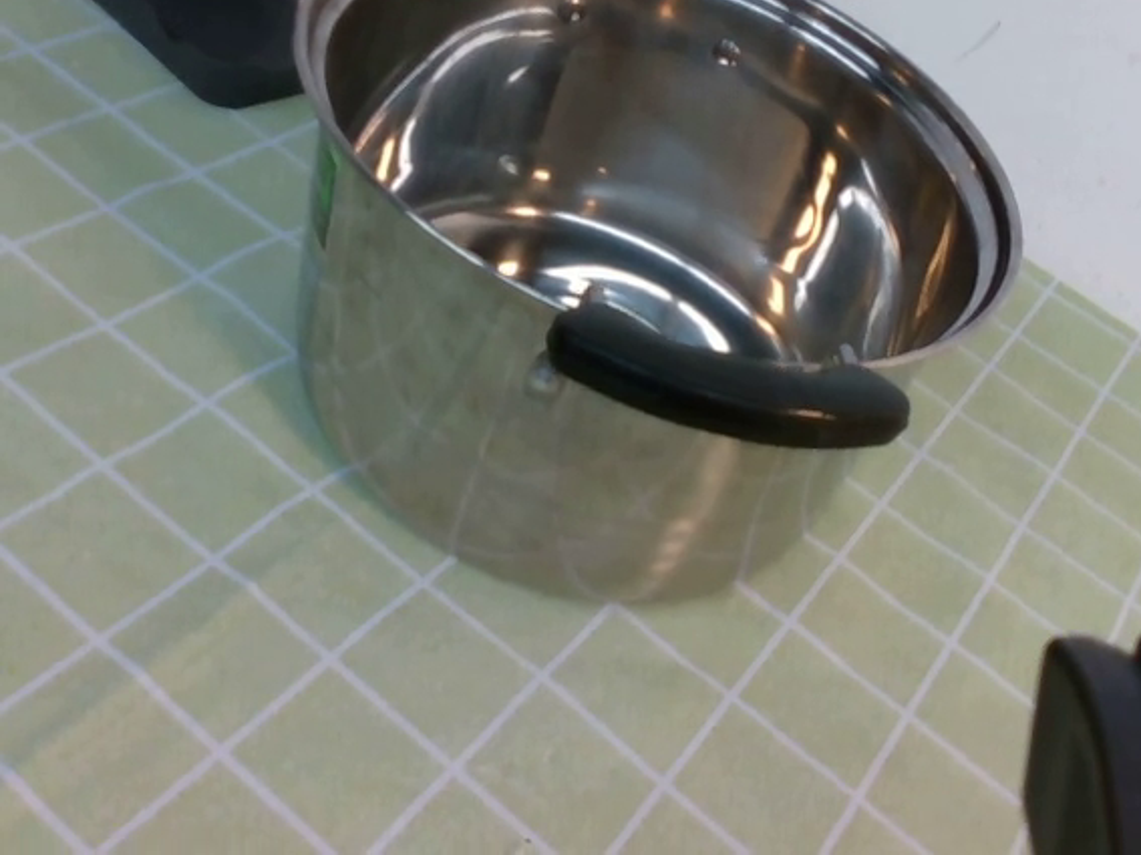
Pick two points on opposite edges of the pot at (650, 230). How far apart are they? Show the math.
Physical span ≈ 21.6 cm
Opposite edges: (306, 260), (1019, 246)
Span in pixels = √((1019 - 306)² + (260 - 246)²) = 713 px
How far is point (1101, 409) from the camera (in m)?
0.567
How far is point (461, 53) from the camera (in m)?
0.451
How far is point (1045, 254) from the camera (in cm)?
63.6
